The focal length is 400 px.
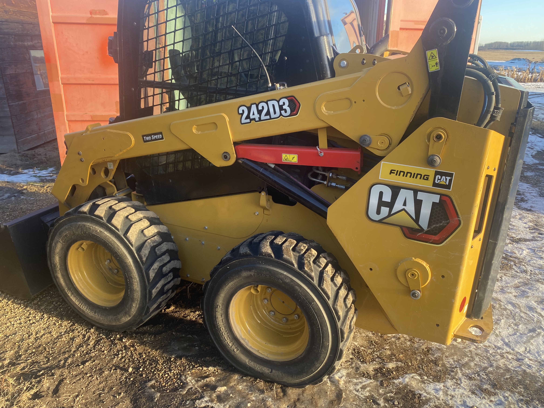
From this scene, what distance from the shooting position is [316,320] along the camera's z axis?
221cm

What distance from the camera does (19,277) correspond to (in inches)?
131

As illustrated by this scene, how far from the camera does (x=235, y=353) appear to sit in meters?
2.51

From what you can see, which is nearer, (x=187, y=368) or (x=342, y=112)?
(x=342, y=112)

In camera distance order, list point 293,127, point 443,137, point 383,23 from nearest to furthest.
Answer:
point 443,137
point 293,127
point 383,23

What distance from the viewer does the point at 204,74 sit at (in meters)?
2.64

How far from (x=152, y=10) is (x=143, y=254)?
5.43 feet

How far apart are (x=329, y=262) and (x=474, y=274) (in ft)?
2.85

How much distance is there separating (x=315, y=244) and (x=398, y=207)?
1.78 ft

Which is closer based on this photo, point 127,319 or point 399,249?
point 399,249

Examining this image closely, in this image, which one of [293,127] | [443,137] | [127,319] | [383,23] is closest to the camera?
[443,137]

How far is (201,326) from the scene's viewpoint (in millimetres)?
3082

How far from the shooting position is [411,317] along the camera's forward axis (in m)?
2.24

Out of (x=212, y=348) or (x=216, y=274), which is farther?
(x=212, y=348)

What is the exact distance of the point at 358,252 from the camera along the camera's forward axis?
7.33 ft

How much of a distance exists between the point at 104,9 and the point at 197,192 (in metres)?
4.14

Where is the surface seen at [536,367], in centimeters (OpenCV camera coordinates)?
(181, 112, 272)

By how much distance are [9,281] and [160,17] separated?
2.51 m

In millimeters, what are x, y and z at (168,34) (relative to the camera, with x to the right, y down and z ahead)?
(-697, -1136, 2672)

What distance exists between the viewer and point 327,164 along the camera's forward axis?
2.30 metres

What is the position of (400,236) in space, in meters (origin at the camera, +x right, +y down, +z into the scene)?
(0.68, 0.18, 2.12)

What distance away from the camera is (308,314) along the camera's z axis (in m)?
2.22

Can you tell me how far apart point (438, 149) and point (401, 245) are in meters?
0.54
